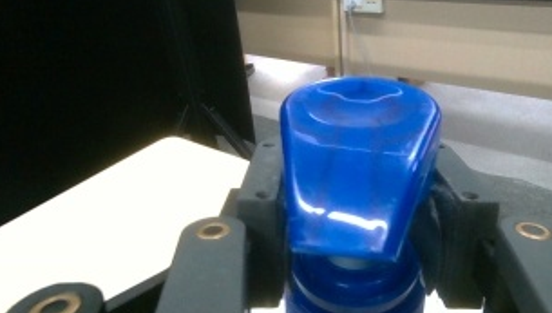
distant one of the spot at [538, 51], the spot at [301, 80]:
the spot at [301, 80]
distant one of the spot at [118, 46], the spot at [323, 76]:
the spot at [323, 76]
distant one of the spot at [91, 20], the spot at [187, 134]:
the spot at [187, 134]
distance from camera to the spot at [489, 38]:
1.3 metres
